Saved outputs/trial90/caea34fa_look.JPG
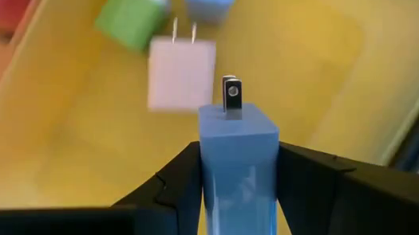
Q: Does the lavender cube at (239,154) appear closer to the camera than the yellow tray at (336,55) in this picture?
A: Yes.
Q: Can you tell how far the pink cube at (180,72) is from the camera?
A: Roughly 0.160 m.
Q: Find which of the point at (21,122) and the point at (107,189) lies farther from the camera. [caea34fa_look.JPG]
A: The point at (107,189).
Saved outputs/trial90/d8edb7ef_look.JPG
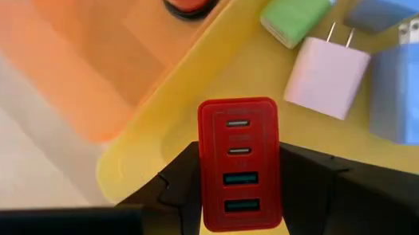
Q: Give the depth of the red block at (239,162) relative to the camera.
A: Roughly 0.089 m.
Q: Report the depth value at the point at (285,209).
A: Roughly 0.086 m.
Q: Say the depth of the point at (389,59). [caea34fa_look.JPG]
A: Roughly 0.194 m.
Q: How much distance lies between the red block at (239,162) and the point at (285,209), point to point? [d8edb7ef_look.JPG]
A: Roughly 0.021 m.
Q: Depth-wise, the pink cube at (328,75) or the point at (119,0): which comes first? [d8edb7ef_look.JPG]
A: The pink cube at (328,75).
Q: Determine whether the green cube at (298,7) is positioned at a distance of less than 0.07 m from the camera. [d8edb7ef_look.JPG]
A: No.
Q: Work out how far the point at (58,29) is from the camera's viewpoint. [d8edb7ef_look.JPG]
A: Roughly 0.231 m.
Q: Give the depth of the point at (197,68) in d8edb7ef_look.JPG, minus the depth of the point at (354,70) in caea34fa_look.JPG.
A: -0.032 m.
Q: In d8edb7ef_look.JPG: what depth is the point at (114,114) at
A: Roughly 0.227 m.
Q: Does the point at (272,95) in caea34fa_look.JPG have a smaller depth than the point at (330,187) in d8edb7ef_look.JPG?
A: No.
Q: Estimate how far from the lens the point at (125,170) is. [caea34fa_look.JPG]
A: Roughly 0.197 m.
